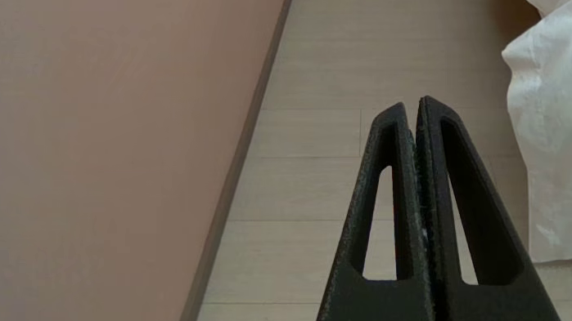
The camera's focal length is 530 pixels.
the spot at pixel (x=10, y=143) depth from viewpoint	50.0 centimetres
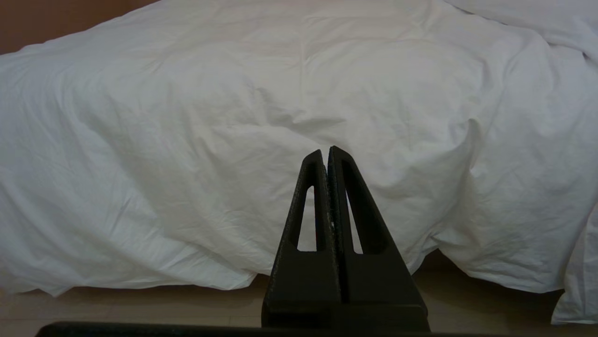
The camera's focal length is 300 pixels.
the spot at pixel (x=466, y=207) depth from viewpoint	54.6 centimetres
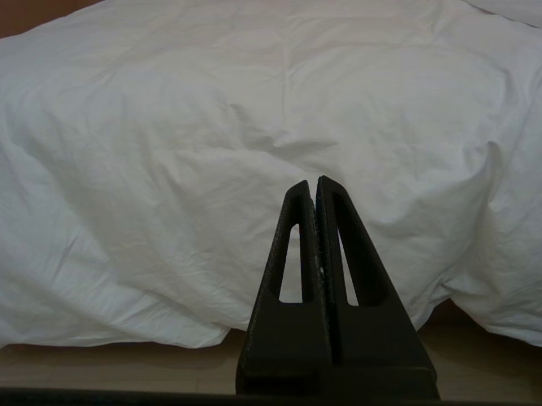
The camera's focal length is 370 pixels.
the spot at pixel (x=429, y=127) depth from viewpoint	50.2 centimetres
